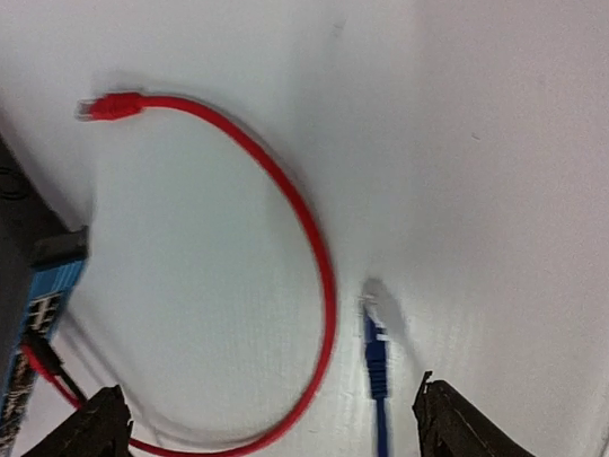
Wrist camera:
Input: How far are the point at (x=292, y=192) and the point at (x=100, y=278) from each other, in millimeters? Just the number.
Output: 137
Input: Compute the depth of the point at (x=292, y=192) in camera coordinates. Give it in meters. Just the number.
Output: 0.170
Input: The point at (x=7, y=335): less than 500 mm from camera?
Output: Yes.
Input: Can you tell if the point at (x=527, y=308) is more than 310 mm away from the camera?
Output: No.
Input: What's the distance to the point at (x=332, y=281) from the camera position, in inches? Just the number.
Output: 6.8
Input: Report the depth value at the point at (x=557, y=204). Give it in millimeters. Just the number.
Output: 140
